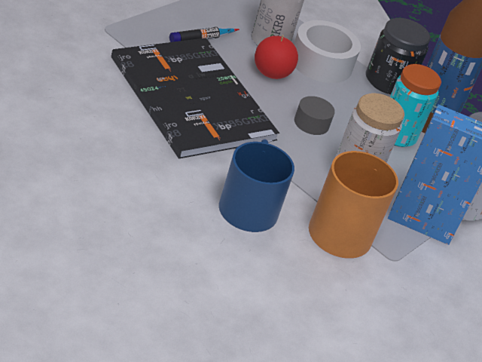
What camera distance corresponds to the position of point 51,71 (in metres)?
1.441

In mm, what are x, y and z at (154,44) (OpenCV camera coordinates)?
(-132, -208, 1519)

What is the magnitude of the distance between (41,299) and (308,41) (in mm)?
653

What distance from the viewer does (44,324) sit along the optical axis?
110.3cm

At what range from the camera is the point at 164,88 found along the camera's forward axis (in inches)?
56.83

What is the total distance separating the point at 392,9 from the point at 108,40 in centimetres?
193.5

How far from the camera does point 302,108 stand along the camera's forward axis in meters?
1.456

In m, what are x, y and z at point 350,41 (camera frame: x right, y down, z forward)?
(0.176, -0.225, 1.595)

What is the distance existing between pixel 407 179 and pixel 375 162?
0.196 ft

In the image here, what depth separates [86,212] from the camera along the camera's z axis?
49.08 inches

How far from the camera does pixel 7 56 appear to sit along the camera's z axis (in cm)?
144.4

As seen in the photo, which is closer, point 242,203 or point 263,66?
point 242,203

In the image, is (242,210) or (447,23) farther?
(447,23)

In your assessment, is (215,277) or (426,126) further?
(426,126)

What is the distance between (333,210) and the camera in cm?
124.9

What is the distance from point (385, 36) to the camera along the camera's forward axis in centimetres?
154.6

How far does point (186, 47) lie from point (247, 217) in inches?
14.85
